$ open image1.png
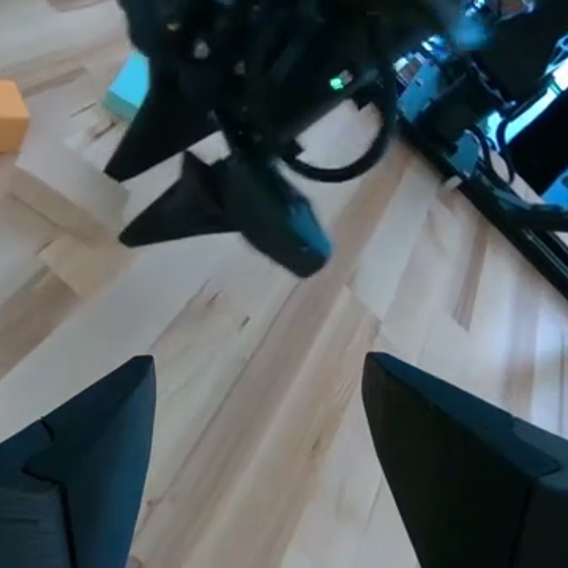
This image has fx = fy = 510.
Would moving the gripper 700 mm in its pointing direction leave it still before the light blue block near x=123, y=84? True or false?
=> false
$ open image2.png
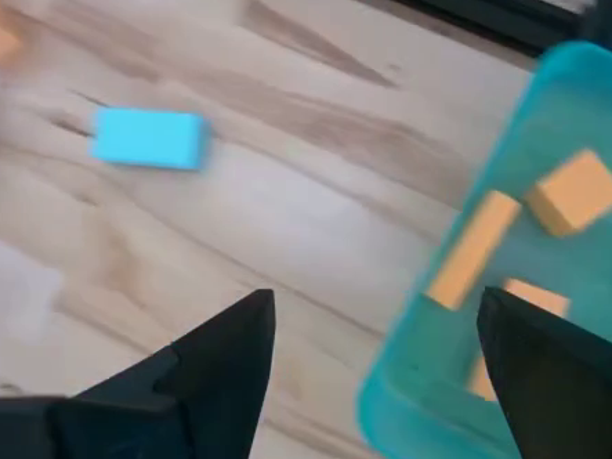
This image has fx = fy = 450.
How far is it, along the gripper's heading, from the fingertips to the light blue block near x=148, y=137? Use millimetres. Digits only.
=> 158
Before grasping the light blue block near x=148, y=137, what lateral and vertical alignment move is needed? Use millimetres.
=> left: 116, then up: 17
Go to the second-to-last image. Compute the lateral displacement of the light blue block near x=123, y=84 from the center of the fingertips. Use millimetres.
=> left: 75
